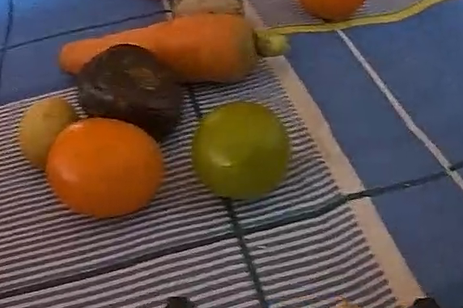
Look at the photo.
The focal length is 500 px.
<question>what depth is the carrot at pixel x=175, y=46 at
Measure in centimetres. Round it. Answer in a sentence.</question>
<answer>The z-distance from the camera to the carrot at pixel x=175, y=46 is 19 cm.</answer>
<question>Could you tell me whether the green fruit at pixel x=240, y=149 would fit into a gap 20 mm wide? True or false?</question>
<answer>false</answer>
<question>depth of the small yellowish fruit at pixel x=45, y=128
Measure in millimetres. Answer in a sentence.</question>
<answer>The small yellowish fruit at pixel x=45, y=128 sits 164 mm from the camera.</answer>
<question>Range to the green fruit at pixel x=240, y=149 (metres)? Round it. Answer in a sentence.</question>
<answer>Along the camera's viewing axis, the green fruit at pixel x=240, y=149 is 0.15 m out.</answer>
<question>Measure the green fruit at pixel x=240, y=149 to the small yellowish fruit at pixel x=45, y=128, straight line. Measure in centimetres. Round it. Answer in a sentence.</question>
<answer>Going straight from the green fruit at pixel x=240, y=149 to the small yellowish fruit at pixel x=45, y=128 covers 8 cm.</answer>
